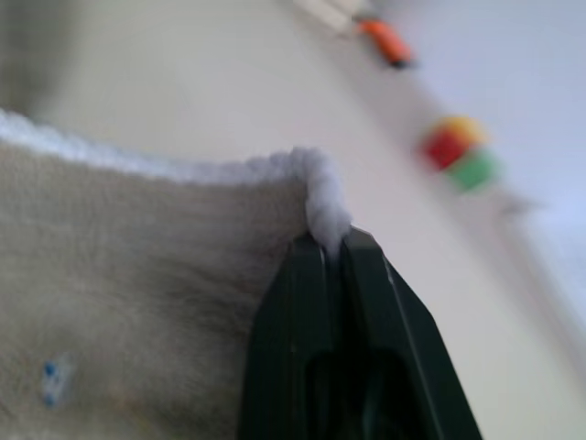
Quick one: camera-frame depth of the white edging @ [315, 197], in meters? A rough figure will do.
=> 0.09 m
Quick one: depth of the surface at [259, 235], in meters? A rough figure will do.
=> 0.10 m
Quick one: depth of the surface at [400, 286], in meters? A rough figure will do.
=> 0.07 m
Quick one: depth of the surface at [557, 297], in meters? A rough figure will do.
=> 0.41 m
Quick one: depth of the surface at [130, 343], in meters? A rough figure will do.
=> 0.10 m
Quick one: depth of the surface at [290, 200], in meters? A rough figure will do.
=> 0.10 m
